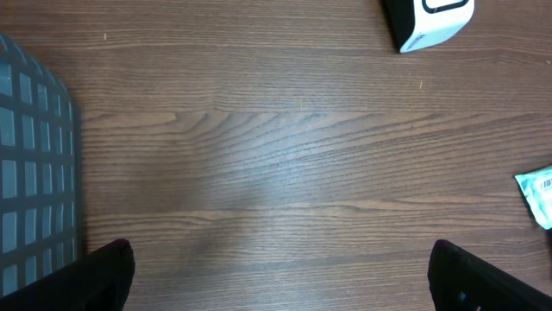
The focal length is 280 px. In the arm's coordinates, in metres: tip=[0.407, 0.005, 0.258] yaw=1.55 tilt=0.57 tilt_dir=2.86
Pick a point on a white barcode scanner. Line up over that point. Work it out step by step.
White barcode scanner: pixel (428, 21)
Spot straight below the gripper: (243, 202)
Gap right in the image ≈ 0.223 m
Gap up in the image ≈ 0.229 m
Image right, in the arm's axes = (cos(yaw), sin(yaw)) = (cos(1.55), sin(1.55)) = (0.021, 1.000)
Image up, in the arm's axes = (-sin(yaw), cos(yaw)) = (-1.000, 0.021)
Move = gap right × image right + gap up × image up = 0.223 × (0.021, 1.000) + 0.229 × (-1.000, 0.021) = (-0.224, 0.228) m
Target = tip + move = (0.407, 0.005) + (-0.224, 0.228) = (0.183, 0.233) m
Length of the move = √((-0.224)² + 0.228²) = 0.320 m
Lined up before the move (within 0.02 m)? 0.320 ≥ 0.02, so no
